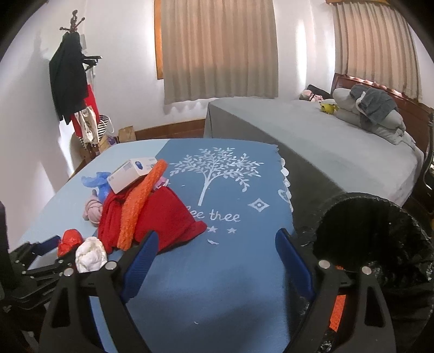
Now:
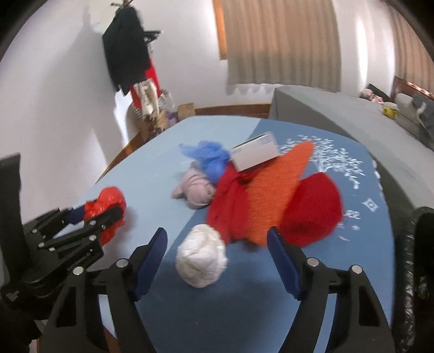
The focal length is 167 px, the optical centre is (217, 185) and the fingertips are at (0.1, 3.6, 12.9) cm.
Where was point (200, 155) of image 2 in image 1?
[94, 184]
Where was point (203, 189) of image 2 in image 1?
[97, 211]
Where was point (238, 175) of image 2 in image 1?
[115, 197]
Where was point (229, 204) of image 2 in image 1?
[108, 221]
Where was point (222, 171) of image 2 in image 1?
[107, 194]
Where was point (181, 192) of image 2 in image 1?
[87, 215]
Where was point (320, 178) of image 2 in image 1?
[161, 192]
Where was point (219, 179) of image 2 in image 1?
[104, 201]
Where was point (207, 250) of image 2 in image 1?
[91, 253]
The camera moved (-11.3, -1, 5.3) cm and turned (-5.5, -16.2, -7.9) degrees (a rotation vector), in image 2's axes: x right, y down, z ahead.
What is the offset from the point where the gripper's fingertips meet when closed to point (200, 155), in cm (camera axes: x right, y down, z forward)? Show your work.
Match in image 1: (94, 184)
Lens distortion: too large to triangulate
Estimated depth ≈ 22.4 cm
Right of the camera = (x − centre x) × depth / focal length = (200 − 217) × 22.4 / 167 = -2.3 cm
Down from the camera = (y − centre y) × depth / focal length = (155 − 185) × 22.4 / 167 = -4.0 cm
Offset = (right, down, depth) − fingertips = (-2.3, -4.0, 22.4) − (0.1, 3.6, 12.9) = (-2.4, -7.6, 9.5) cm
Would the fingertips close on that exact spot? no
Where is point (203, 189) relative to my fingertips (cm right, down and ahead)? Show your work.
Match in image 1: (97, 211)
Lens distortion: too large to triangulate
Estimated depth ≈ 21.5 cm
Right of the camera = (x − centre x) × depth / focal length = (203 − 217) × 21.5 / 167 = -1.8 cm
Down from the camera = (y − centre y) × depth / focal length = (189 − 185) × 21.5 / 167 = 0.5 cm
Offset = (right, down, depth) − fingertips = (-1.8, 0.5, 21.5) − (0.1, 3.6, 12.9) = (-1.9, -3.1, 8.6) cm
Would the fingertips close on that exact spot? no
